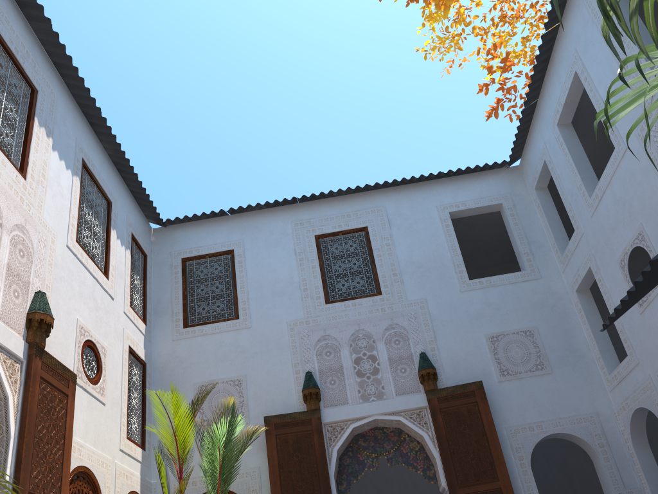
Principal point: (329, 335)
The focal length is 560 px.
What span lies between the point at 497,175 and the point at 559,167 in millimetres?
1145

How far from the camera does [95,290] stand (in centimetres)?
505

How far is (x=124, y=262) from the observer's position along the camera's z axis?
5.88m

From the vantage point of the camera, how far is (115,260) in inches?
223

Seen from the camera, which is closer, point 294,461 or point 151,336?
point 294,461

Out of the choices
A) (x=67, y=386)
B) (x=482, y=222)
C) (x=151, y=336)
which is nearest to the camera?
(x=67, y=386)

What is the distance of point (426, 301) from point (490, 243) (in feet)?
8.99

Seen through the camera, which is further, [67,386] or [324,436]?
[324,436]

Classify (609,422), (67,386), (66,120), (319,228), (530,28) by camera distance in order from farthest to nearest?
1. (530,28)
2. (319,228)
3. (609,422)
4. (66,120)
5. (67,386)

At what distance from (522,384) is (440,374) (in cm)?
82

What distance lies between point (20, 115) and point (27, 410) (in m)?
2.46

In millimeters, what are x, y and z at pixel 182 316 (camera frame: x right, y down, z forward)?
(-1680, -227, 6441)

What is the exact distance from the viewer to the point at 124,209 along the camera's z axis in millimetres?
6152

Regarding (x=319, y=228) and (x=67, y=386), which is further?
(x=319, y=228)

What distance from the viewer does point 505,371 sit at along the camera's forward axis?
5.79 meters

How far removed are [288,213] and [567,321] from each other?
348 cm

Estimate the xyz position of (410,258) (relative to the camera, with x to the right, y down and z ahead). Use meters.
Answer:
(0.95, -0.89, 6.51)

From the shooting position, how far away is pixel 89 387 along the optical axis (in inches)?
181

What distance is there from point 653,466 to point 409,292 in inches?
115

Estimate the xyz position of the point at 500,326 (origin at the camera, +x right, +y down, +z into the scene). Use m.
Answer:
(1.84, -0.10, 6.03)

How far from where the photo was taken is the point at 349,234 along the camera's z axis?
6.77 metres

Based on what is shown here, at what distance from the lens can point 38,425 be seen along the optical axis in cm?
366

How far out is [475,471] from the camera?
5279 millimetres
